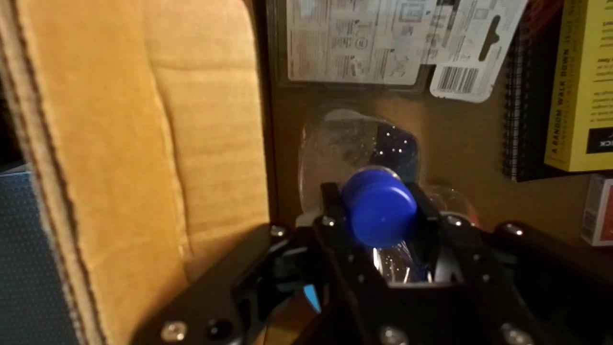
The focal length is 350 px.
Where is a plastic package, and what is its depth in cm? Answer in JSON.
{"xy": [354, 43], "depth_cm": 26.6}
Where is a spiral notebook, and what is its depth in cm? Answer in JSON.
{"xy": [522, 110], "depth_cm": 29.4}
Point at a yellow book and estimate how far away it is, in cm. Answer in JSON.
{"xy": [584, 86], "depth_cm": 25.9}
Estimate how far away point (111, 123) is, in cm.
7.6
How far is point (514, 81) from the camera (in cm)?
29.0
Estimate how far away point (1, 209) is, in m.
1.224
